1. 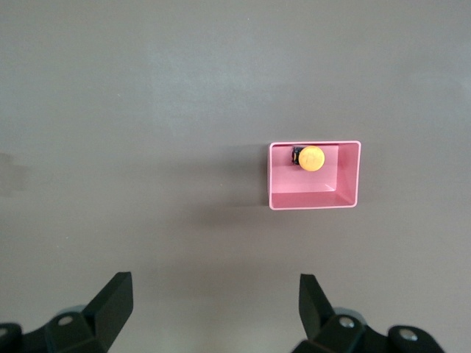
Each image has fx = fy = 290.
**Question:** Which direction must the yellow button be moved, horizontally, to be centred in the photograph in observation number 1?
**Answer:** left

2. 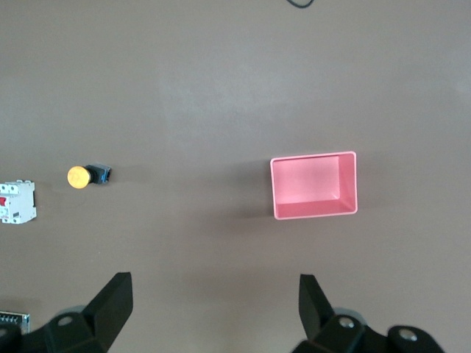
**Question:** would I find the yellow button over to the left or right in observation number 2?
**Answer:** left

